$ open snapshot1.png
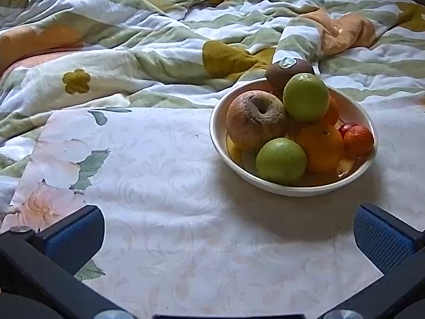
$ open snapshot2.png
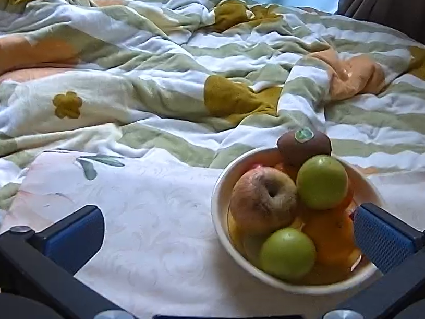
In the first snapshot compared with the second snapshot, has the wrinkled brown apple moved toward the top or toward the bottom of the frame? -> toward the top
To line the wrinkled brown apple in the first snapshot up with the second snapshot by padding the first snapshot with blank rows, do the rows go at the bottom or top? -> top
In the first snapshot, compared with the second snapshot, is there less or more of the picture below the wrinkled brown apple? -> more
